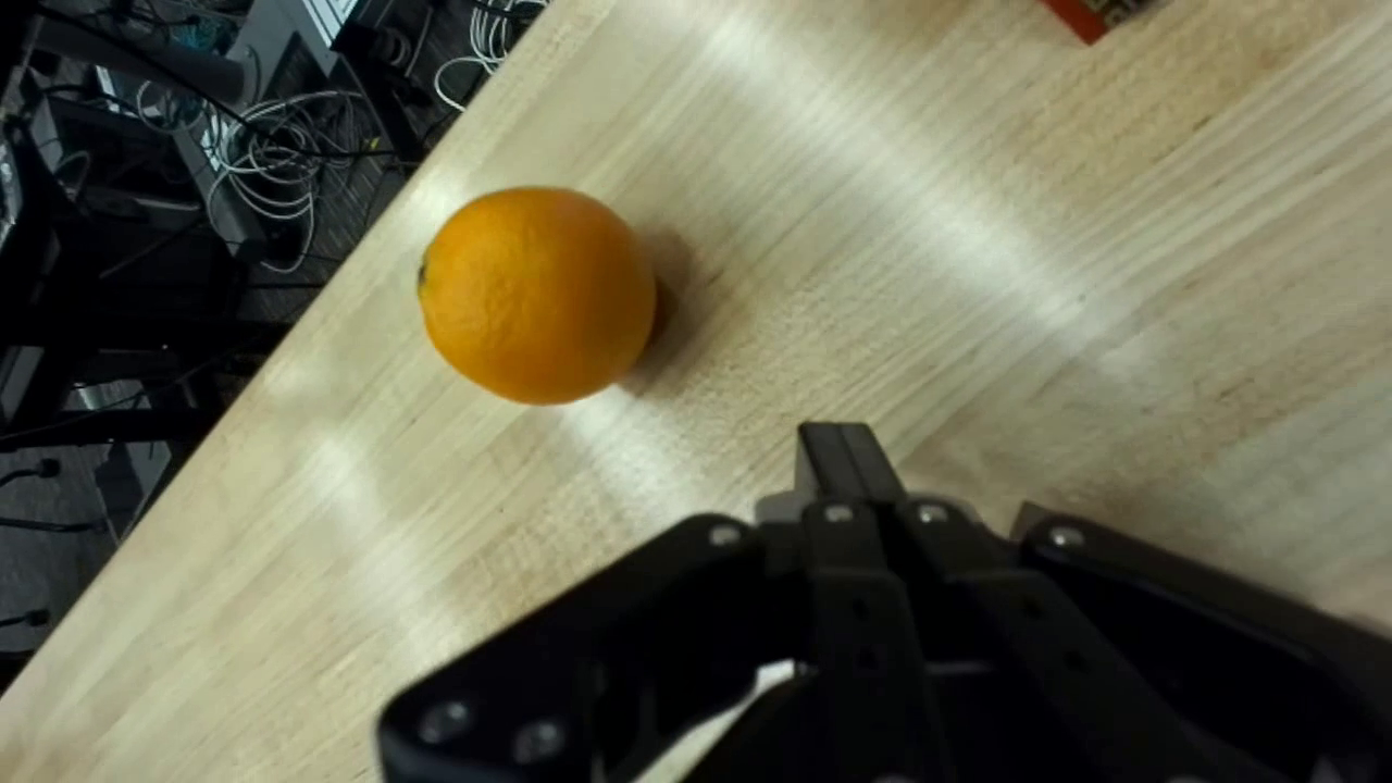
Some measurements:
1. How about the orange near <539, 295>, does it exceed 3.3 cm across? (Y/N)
Y
